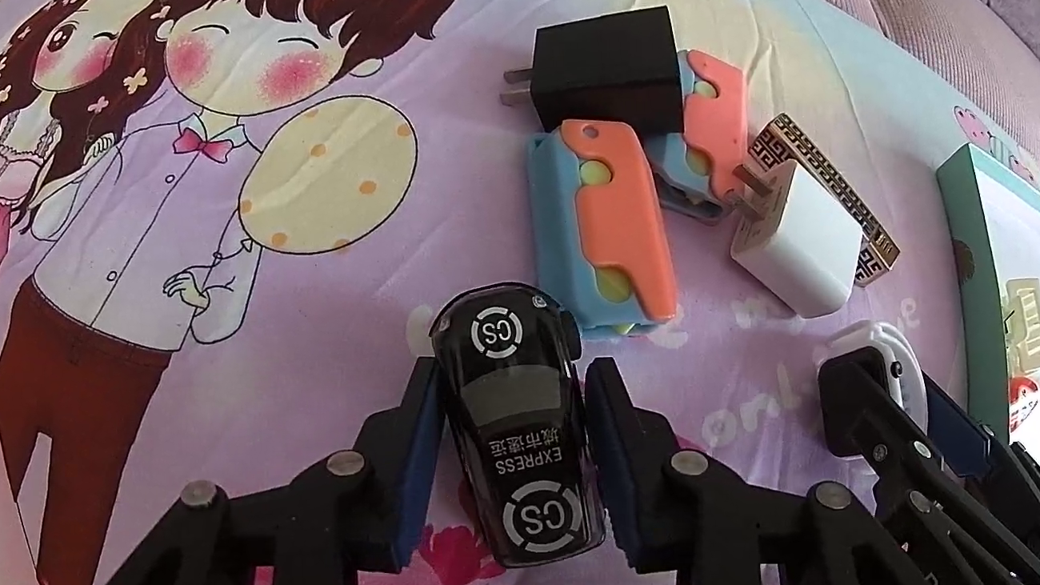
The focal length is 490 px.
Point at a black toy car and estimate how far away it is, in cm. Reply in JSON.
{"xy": [517, 420], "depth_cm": 10.1}
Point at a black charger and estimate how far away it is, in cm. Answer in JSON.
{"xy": [606, 80], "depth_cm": 14.9}
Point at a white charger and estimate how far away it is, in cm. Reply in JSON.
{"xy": [796, 247], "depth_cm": 14.1}
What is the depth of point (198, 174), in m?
0.154
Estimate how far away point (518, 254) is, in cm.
15.6
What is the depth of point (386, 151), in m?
0.166
